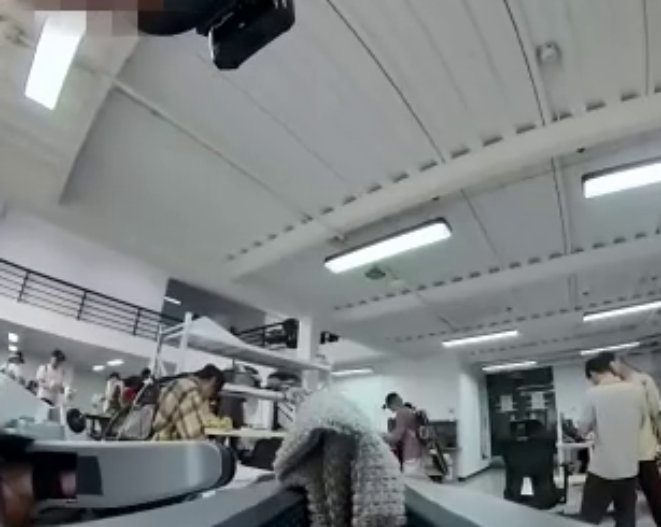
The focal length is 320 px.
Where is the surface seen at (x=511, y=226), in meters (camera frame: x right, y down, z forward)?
(1.781, -0.408, 2.980)

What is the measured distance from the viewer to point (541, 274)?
3422mm

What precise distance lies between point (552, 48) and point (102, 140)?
307.4 centimetres

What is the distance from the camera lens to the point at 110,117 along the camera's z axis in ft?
6.810

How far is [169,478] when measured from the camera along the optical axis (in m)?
0.138

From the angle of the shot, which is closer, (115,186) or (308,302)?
(115,186)

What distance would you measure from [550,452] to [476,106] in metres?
2.775

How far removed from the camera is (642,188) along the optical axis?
2.182m

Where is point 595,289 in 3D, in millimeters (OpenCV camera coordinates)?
(3849, 246, 3896)

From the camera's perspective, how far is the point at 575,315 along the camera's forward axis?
14.907 feet

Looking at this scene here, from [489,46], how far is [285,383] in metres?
3.604

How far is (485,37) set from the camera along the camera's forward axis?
5.002ft

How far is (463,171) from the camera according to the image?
7.284 ft

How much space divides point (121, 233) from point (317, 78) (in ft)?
8.581

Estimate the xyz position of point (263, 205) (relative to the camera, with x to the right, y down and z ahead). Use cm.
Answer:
(-61.0, -54.0, 298.6)

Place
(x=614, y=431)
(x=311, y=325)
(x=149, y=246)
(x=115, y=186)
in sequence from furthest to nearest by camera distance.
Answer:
(x=311, y=325)
(x=149, y=246)
(x=115, y=186)
(x=614, y=431)

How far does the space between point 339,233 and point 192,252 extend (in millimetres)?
1911

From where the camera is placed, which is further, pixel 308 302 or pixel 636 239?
pixel 308 302

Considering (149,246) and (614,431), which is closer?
(614,431)

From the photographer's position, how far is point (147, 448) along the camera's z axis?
0.470 feet

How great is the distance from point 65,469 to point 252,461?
2.857 metres

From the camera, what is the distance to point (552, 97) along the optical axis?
68.87 inches

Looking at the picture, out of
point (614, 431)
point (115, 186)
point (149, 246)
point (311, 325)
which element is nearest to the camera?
point (614, 431)
